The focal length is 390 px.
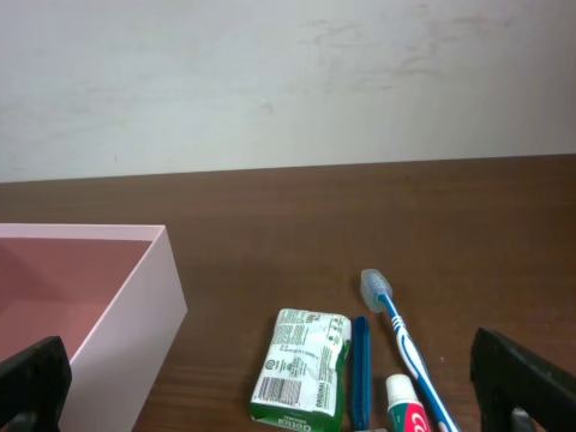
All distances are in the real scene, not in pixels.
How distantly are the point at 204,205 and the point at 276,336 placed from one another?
29.0cm

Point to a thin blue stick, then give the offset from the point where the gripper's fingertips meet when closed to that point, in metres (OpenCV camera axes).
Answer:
(359, 372), offset (0.057, 0.074, 0.179)

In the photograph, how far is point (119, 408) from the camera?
0.239m

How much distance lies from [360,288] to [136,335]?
0.643 feet

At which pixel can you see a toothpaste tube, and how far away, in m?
(409, 407), 0.236 m

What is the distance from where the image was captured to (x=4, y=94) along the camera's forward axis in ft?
1.914

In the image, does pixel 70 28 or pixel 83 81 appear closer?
pixel 70 28

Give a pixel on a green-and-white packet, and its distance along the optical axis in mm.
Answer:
(301, 367), 256 mm

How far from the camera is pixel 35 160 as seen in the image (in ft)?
2.108

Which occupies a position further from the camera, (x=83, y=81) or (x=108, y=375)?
(x=83, y=81)

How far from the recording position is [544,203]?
0.482 m

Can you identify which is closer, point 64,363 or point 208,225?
point 64,363

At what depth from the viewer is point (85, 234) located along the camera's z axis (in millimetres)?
321

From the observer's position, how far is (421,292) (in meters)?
0.360

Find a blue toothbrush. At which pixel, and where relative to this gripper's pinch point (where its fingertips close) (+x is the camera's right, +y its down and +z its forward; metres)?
(401,342), offset (0.090, 0.058, 0.197)

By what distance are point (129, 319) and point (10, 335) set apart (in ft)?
0.584

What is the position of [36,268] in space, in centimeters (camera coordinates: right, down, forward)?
(-24.0, 5.0, 35.1)

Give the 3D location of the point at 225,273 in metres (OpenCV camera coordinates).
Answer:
(-0.066, 0.059, 0.401)

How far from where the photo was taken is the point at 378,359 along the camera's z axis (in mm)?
297

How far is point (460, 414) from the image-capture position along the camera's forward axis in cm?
25.7

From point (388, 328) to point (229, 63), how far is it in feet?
1.368
